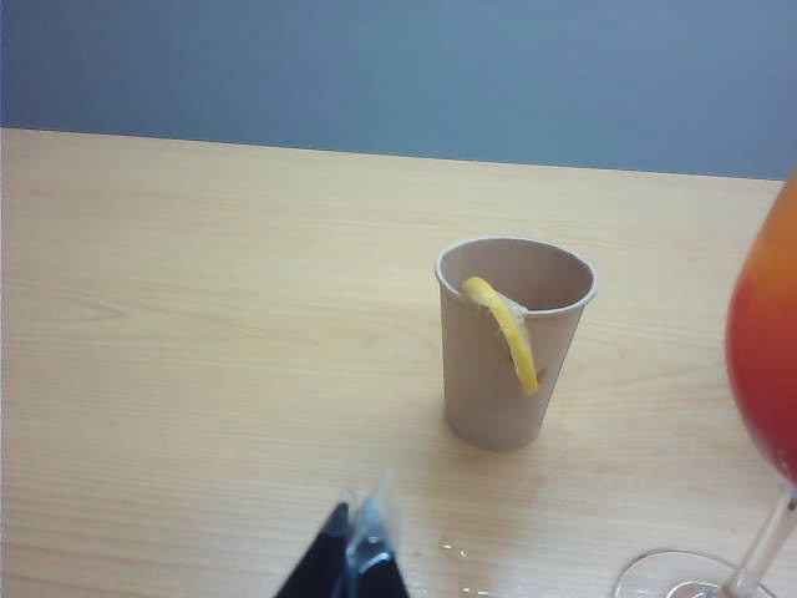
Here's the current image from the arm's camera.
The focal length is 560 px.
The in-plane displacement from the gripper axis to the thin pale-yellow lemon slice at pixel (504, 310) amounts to 4.5 centimetres right and 3.1 centimetres down.
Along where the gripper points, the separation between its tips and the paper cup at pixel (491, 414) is 15.4 centimetres.
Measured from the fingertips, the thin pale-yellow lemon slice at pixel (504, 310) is 13.7 centimetres away.
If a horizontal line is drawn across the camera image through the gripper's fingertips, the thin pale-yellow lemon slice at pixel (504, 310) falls above it.
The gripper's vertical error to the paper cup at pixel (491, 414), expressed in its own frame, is 10.6 centimetres down.
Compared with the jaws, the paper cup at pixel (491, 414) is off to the right.
